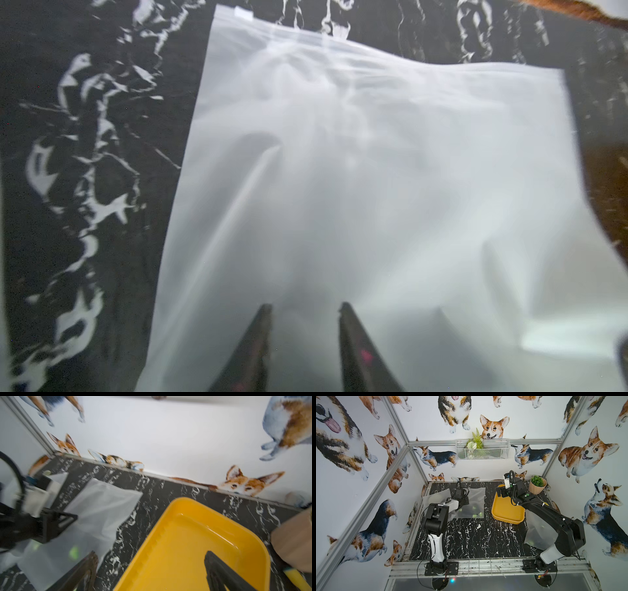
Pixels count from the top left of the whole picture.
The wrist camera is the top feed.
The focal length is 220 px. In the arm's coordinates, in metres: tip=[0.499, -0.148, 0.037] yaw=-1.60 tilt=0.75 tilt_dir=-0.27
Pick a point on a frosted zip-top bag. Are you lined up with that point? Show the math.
Frosted zip-top bag: at (374, 170)
Spot straight below the gripper: (296, 302)
Offset right in the image ≈ 0.047 m
Offset up in the image ≈ 0.071 m
Image right, in the arm's axes = (cos(yaw), sin(yaw)) = (cos(-1.60), sin(-1.60)) = (-0.029, -1.000)
Image up, in the arm's axes = (-sin(yaw), cos(yaw)) = (1.000, -0.029)
Move = offset right × image right + offset up × image up = 0.047 × (-0.029, -1.000) + 0.071 × (1.000, -0.029) = (0.070, -0.049) m
New position = tip + move = (0.499, -0.148) + (0.070, -0.049) = (0.569, -0.197) m
Length of the move = √(0.070² + (-0.049)²) = 0.085 m
Lined up (within 0.02 m)? 0.085 ≥ 0.02, so no
